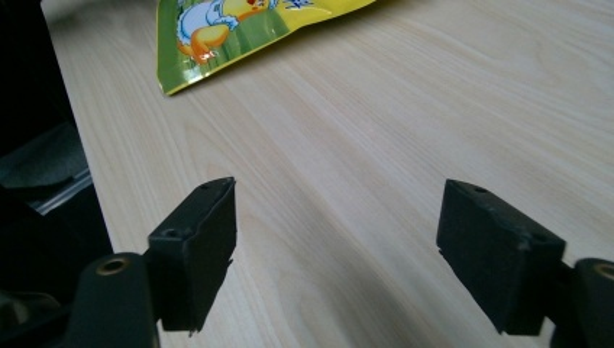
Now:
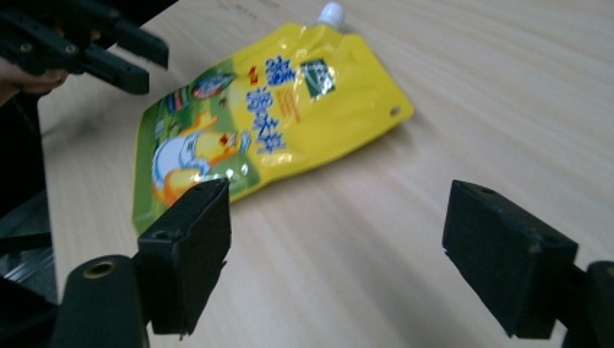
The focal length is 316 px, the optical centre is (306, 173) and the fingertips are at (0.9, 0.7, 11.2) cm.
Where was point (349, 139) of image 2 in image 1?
out of view
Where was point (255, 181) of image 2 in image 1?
[284, 32]
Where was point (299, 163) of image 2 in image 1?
[326, 15]
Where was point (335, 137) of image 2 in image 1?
out of view
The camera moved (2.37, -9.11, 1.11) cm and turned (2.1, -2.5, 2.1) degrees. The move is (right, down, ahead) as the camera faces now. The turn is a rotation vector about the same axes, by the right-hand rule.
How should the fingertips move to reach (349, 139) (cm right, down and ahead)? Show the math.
Same point in image 1: out of view, so can't triangulate
Depth: about 19.6 cm
Right of the camera = (x - centre x) * depth / focal length = (349 - 306) * 19.6 / 316 = 2.7 cm
Down from the camera = (y - centre y) * depth / focal length = (139 - 173) * 19.6 / 316 = -2.1 cm
Offset = (right, down, depth) - fingertips = (2.7, -2.1, 19.6) - (0.9, 0.7, 11.2) = (1.8, -2.8, 8.4) cm
Is that point where the fingertips would close? no
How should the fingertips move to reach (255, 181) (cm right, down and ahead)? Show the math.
Same point in image 1: (284, 32)
Lens distortion: small
Without the rotation = (284, 32) rotated by (-2.1, 2.5, -2.1) degrees = (293, 47)
Shift in y = 47 - 181 = -134 px
Pixels from centre = 47 - 173 = -126 px
Depth = (focal length * move down - pixels from centre * move ahead) / shift = (316 * (-9.11) - (-126) * 1.11) / (-134) = (-2878.76 - (-139.86)) / (-134) = -2738.9 / (-134) = 20.4 cm
Right of the camera = (x - centre x) * depth / focal length = (255 - 306) * 20.4 / 316 = -3.3 cm
Down from the camera = (y - centre y) * depth / focal length = (181 - 173) * 20.4 / 316 = 0.5 cm
Offset = (right, down, depth) - fingertips = (-3.3, 0.5, 20.4) - (0.9, 0.7, 11.2) = (-4.2, -0.2, 9.2) cm
Is that point where the fingertips would close? no
